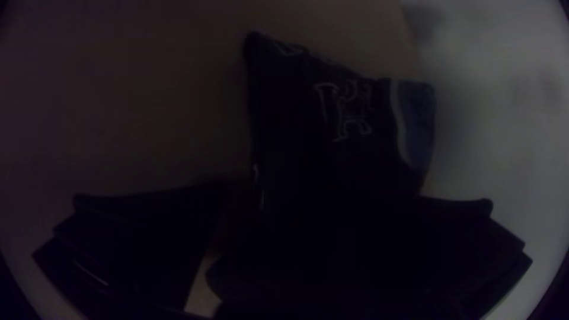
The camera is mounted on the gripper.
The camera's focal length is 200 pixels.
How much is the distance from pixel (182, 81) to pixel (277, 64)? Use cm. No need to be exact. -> 6 centimetres
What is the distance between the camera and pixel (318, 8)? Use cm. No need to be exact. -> 19 centimetres
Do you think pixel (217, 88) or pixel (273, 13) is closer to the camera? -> pixel (217, 88)
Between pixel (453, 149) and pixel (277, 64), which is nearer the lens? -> pixel (277, 64)
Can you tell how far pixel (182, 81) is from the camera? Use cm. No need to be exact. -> 11 centimetres
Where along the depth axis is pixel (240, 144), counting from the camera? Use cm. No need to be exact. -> 11 centimetres
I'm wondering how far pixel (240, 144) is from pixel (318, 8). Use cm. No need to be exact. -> 18 centimetres
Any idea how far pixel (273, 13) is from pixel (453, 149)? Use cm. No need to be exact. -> 57 centimetres
